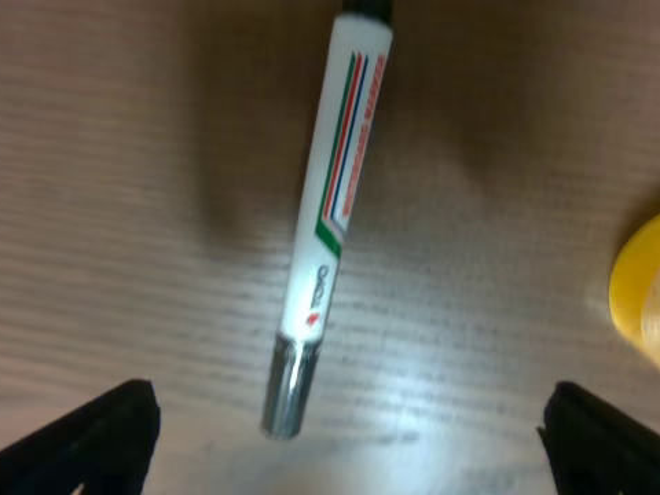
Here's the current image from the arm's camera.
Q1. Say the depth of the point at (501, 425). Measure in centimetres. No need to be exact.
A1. From where the picture was taken, the point at (501, 425) is about 16 centimetres away.

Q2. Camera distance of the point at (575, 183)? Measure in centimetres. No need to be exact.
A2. The z-distance from the camera to the point at (575, 183) is 14 centimetres.

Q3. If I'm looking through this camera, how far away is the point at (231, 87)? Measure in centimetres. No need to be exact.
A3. From the lens, the point at (231, 87) is about 13 centimetres away.

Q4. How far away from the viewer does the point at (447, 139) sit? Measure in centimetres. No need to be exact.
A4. Along the camera's viewing axis, the point at (447, 139) is 13 centimetres out.

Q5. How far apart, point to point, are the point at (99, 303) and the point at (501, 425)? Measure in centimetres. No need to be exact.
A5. The straight-line distance between the point at (99, 303) and the point at (501, 425) is 15 centimetres.

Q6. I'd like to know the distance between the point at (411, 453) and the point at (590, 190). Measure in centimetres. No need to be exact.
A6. The 3D distance between the point at (411, 453) and the point at (590, 190) comes to 11 centimetres.

